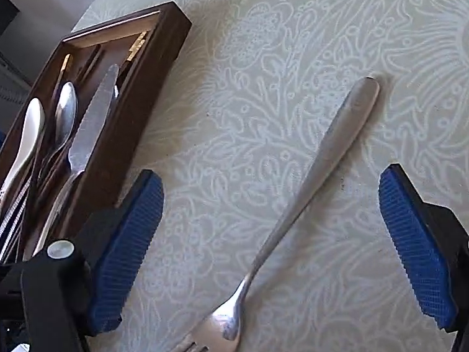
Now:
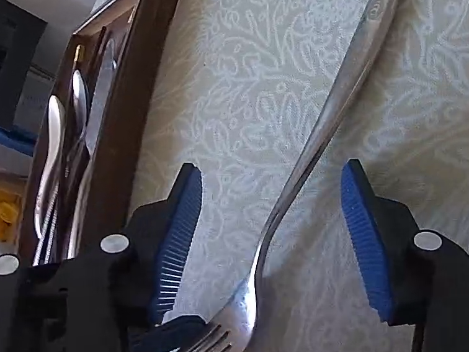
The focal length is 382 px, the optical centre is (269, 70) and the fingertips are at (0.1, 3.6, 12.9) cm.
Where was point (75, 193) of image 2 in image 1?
[48, 201]
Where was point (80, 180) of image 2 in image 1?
[56, 191]
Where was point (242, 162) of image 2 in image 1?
[239, 213]
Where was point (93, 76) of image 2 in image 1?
[84, 92]
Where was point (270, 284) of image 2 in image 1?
[252, 319]
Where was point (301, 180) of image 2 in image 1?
[283, 233]
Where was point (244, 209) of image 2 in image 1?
[237, 253]
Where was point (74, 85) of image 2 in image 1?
[62, 94]
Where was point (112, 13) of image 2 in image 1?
[111, 34]
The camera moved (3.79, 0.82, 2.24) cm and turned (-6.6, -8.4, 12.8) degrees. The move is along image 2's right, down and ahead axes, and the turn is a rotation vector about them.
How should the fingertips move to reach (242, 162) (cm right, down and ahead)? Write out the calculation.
Same point in image 1: (239, 213)
Lens distortion: small
Without the rotation = (239, 213) rotated by (6.6, 8.4, -12.8) degrees = (321, 162)
Shift in x = 321 − 242 = 79 px
Pixels from centre = 321 − 269 = 52 px
Depth = (focal length × move right − pixels from centre × move ahead) ÷ shift = (382 × 3.79 − 52 × 2.24) ÷ 79 = (1447.78 − 116.48) ÷ 79 = 1331.3 ÷ 79 = 16.9 cm
Right of the camera ≈ -1.2 cm
Down from the camera ≈ 4.2 cm
Offset = (right, down, depth) − fingertips = (-1.2, 4.2, 16.9) − (0.1, 3.6, 12.9) = (-1.3, 0.6, 4.0) cm
Would the fingertips close on that exact spot? no
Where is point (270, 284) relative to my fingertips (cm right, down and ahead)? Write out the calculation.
Same point in image 1: (252, 319)
Lens distortion: too large to triangulate
Estimated depth ≈ 12.9 cm
Right of the camera ≈ 0.0 cm
Down from the camera ≈ 8.2 cm
Offset = (right, down, depth) − fingertips = (0.0, 8.2, 12.9) − (0.1, 3.6, 12.9) = (-0.1, 4.6, 0.0) cm
Would the fingertips close on that exact spot? no
